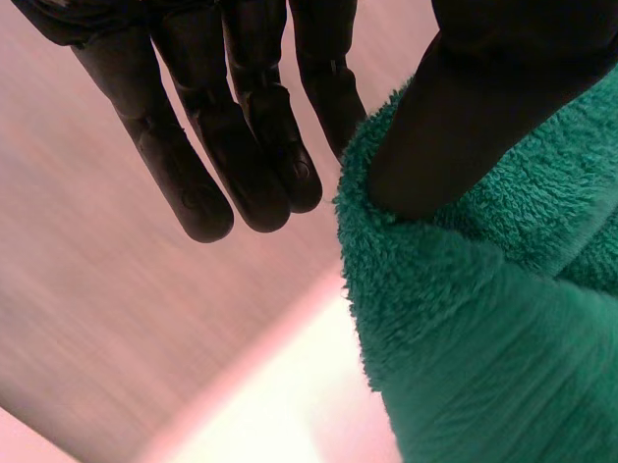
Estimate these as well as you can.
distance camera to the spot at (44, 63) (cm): 48.6
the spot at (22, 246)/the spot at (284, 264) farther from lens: spot at (284, 264)
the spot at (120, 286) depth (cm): 56.2
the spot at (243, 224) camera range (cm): 61.7
